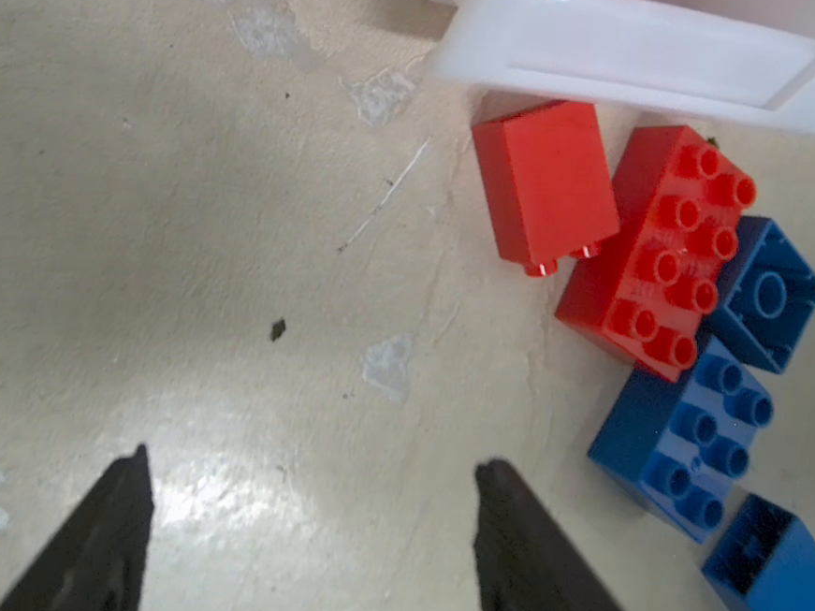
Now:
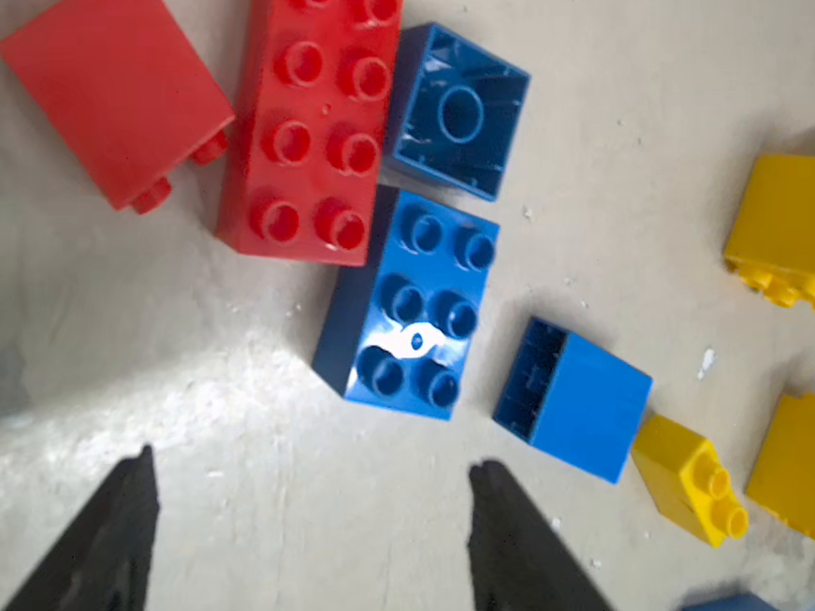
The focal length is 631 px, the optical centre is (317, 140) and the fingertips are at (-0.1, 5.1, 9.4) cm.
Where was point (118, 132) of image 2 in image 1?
[550, 214]
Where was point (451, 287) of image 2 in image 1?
[728, 432]
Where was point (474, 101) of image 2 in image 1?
[781, 289]
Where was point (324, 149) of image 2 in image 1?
[680, 281]
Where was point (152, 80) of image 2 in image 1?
[581, 186]
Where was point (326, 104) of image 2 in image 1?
[687, 249]
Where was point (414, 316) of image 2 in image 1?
[703, 441]
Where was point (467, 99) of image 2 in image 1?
[776, 285]
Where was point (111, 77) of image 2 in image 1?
[559, 174]
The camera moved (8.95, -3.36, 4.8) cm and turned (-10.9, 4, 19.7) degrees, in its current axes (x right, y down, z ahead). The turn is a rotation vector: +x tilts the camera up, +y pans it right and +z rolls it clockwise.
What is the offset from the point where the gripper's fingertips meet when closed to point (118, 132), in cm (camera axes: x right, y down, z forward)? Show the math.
Same point in image 1: (550, 214)
Lens distortion: small
Without the rotation = (550, 214) rotated by (10.9, -4, -19.7) degrees = (494, 21)
Disparity in x = 494 - 118 = 376 px
Pixels from centre = 494 - 317 = 177 px
Depth = (focal length · move right - pixels from centre · move ahead) / disparity = (631 · 8.95 - 177 · 4.8) / 376 = (5647.45 - 849.6) / 376 = 4797.85 / 376 = 12.8 cm
Right of the camera = (x - centre x) · depth / focal length = (118 - 317) · 12.8 / 631 = -4.0 cm
Down from the camera = (y - centre y) · depth / focal length = (132 - 140) · 12.8 / 631 = -0.2 cm
Offset = (right, down, depth) - fingertips = (-4.0, -0.2, 12.8) - (-0.1, 5.1, 9.4) = (-3.9, -5.3, 3.4) cm
Would closing now pinch that exact spot? no
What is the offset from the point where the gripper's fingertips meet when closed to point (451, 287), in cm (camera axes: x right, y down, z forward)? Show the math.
Same point in image 1: (728, 432)
Lens distortion: small
Without the rotation = (728, 432) rotated by (10.9, -4, -19.7) degrees = (700, 158)
Disparity in x = 700 - 451 = 249 px
Pixels from centre = 700 - 317 = 383 px
Depth = (focal length · move right - pixels from centre · move ahead) / disparity = (631 · 8.95 - 383 · 4.8) / 249 = (5647.45 - 1838.4) / 249 = 3809.05 / 249 = 15.3 cm
Right of the camera ≈ 3.2 cm
Down from the camera ≈ 3.3 cm
Offset = (right, down, depth) - fingertips = (3.2, 3.3, 15.3) - (-0.1, 5.1, 9.4) = (3.3, -1.8, 5.9) cm
Would closing now pinch that exact spot? no
